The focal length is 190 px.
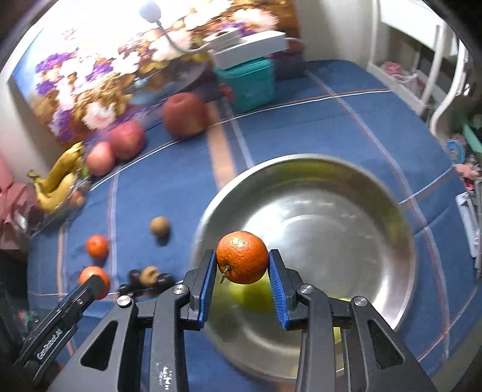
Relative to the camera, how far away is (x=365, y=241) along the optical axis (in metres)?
0.166

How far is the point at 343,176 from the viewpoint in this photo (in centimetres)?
18.0

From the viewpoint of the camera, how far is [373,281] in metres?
0.147

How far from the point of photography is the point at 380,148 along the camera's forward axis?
0.665ft

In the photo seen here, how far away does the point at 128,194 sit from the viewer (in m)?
0.263

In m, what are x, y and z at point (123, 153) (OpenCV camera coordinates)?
(-0.215, -0.098, 0.282)

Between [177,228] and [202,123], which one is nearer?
[177,228]

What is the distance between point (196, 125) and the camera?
0.844ft

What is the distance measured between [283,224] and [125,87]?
362mm

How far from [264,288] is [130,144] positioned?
309mm

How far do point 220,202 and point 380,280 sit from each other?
19.4cm

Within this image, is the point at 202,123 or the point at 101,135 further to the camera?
the point at 101,135

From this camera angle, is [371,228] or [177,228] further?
[177,228]

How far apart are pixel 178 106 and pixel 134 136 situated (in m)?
0.106

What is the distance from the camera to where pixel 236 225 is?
0.656 feet

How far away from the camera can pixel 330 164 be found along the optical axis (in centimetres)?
18.1

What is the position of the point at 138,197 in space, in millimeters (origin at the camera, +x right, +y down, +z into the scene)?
(-158, -15, 256)
